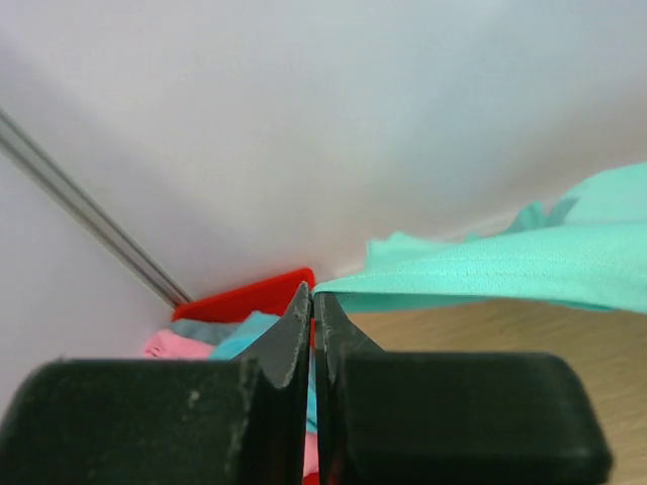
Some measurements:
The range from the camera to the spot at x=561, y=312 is 630 mm.
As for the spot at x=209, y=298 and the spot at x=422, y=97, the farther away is the spot at x=209, y=298.
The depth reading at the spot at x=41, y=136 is 526 mm.
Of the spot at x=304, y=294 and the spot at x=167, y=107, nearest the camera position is the spot at x=304, y=294.
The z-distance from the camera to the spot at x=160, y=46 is 476 mm.
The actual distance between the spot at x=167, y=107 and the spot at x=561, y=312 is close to 666 mm.
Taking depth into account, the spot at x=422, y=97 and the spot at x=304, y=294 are 516 mm apart.
